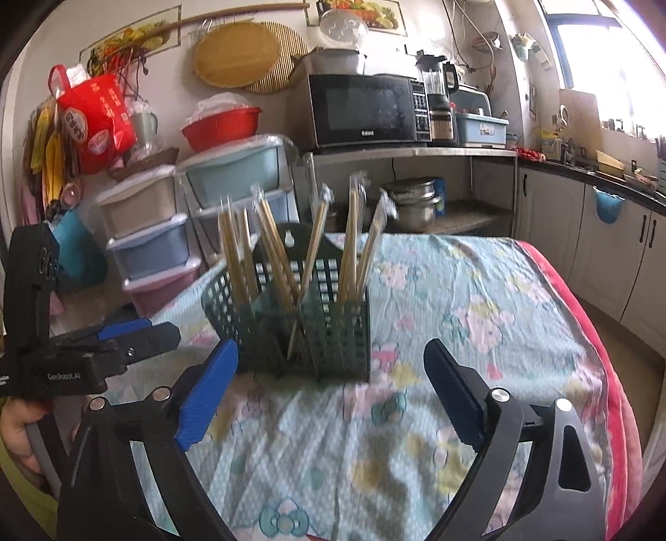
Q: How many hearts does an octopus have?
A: An octopus has three hearts.
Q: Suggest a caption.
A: Gripper at a kitchen table
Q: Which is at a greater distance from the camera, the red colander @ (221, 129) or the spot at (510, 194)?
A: The farther one is the spot at (510, 194).
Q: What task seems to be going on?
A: Handling bundled sticks in a basket
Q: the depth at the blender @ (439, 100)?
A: Depth: 31.7 inches.
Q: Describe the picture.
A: A hand-held gripper reaches over a table with a patterned cloth, where a lattice basket holds bundles of thin sticks in clear wrapping, with a cluttered kitchen behind.
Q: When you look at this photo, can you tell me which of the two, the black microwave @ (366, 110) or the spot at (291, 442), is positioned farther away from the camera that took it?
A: It would be the black microwave @ (366, 110).
